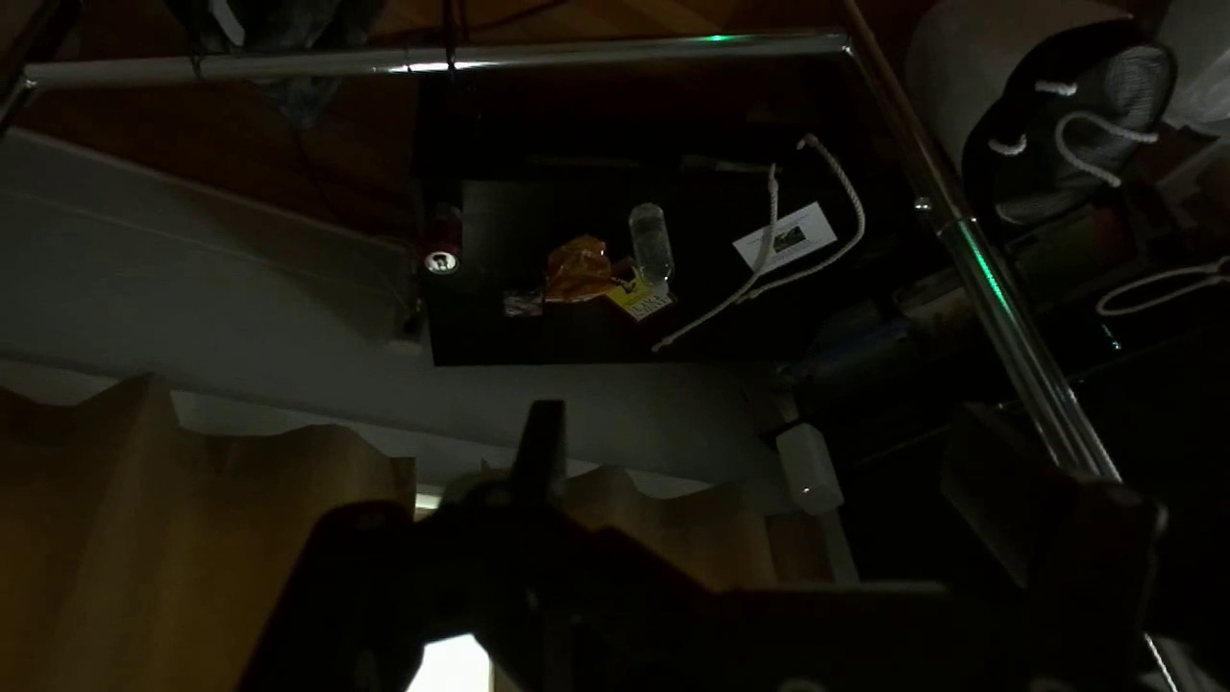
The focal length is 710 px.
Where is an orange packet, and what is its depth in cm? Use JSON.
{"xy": [577, 270], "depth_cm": 127.7}
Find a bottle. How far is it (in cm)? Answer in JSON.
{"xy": [651, 240], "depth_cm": 124.9}
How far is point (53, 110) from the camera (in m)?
1.462
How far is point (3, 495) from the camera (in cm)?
99.9
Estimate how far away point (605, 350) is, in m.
1.590
